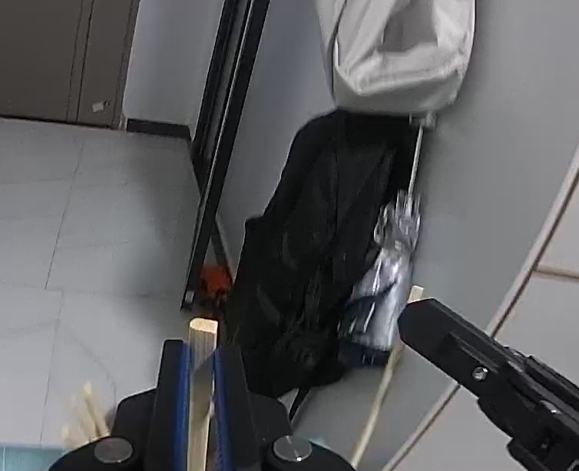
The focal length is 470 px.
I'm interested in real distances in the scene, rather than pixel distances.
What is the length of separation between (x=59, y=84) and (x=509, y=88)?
2.37 m

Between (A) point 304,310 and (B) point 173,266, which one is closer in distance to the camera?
(A) point 304,310

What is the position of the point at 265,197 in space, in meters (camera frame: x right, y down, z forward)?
(-0.061, -0.098, 1.212)

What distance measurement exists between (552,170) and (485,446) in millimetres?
438

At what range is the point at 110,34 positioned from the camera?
85.74 inches

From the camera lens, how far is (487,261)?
1.638 feet

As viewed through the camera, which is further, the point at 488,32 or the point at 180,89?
the point at 180,89

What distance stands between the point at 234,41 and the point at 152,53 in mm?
551

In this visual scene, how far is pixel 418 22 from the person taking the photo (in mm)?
514

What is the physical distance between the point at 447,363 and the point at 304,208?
438 millimetres

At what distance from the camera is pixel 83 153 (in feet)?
6.76

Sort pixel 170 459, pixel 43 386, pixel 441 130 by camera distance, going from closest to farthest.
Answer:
pixel 170 459 → pixel 441 130 → pixel 43 386

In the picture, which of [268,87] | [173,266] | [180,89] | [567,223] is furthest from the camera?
[180,89]

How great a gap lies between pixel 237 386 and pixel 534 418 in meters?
0.09

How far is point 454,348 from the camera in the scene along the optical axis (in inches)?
6.44

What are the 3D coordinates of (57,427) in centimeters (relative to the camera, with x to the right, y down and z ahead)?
(-46.8, 40.6, 84.3)

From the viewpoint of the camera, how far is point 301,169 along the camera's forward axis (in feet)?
2.26

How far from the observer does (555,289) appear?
0.49 m

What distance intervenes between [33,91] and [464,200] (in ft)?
7.88

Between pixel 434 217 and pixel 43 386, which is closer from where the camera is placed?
pixel 434 217

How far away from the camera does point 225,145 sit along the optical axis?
1.08m

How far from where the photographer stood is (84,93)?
2303 millimetres

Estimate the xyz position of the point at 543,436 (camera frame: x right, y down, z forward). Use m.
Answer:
(0.080, 0.058, 0.120)
